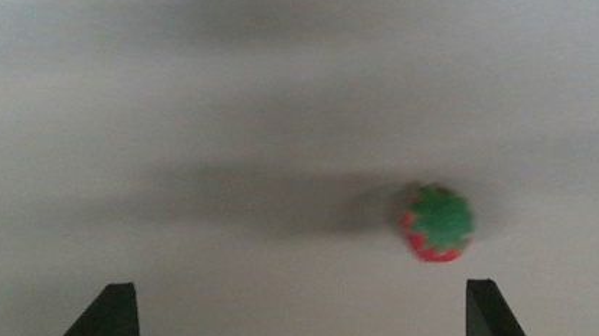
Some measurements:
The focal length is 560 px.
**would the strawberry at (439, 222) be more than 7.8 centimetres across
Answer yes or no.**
no

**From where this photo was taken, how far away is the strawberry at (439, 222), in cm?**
25.3 centimetres

